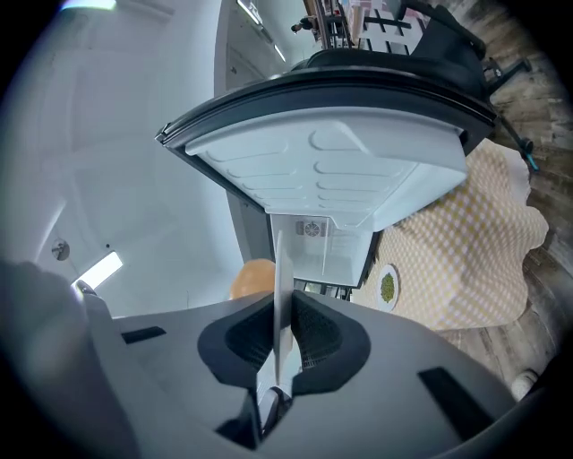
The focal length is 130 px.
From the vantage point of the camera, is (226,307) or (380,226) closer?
(226,307)

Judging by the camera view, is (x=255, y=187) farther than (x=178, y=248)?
No

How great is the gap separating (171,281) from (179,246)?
0.645m

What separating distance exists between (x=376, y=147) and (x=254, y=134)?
144 millimetres

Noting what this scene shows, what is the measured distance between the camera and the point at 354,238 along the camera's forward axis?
2.300 ft

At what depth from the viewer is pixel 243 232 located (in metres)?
1.881

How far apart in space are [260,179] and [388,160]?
230 millimetres

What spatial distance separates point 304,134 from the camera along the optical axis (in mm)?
139

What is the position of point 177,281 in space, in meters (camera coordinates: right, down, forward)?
(-2.046, 1.010, 2.011)

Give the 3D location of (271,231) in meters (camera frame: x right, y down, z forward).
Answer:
(-0.071, 0.022, 0.593)

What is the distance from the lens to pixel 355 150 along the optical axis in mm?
150

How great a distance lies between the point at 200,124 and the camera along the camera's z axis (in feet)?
0.407

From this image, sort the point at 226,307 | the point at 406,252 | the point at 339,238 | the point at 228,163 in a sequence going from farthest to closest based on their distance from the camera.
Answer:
the point at 339,238
the point at 406,252
the point at 228,163
the point at 226,307

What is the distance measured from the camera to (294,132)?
5.42 inches

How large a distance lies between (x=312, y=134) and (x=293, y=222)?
0.646 meters

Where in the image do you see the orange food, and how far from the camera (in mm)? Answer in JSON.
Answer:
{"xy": [253, 278], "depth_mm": 126}

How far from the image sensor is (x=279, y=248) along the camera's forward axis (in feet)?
0.332

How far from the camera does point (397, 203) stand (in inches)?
9.21
